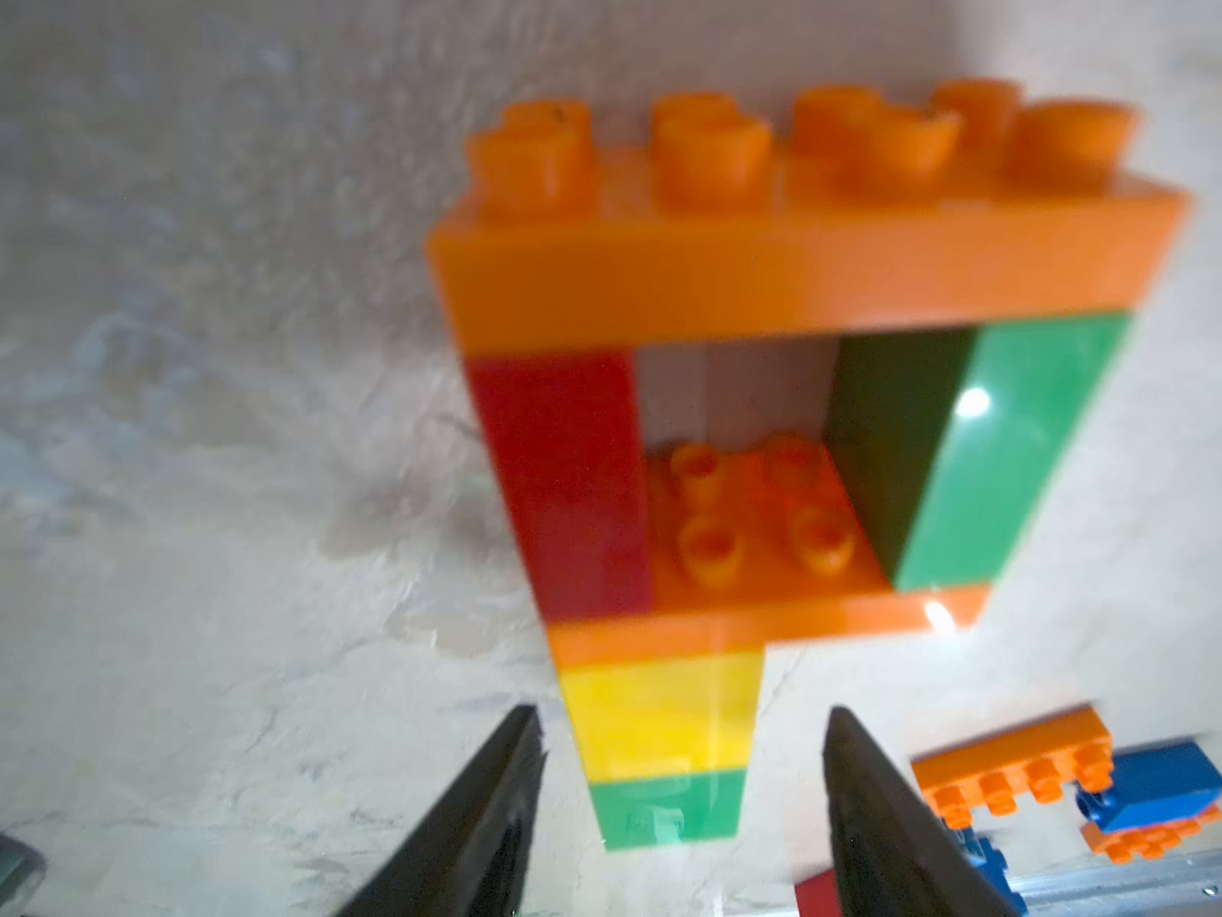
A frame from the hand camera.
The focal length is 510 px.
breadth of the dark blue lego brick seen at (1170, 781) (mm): 30
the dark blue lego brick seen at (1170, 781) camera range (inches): 8
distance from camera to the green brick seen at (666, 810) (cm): 11
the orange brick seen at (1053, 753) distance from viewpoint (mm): 171
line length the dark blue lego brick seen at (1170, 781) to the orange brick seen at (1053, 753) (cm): 7
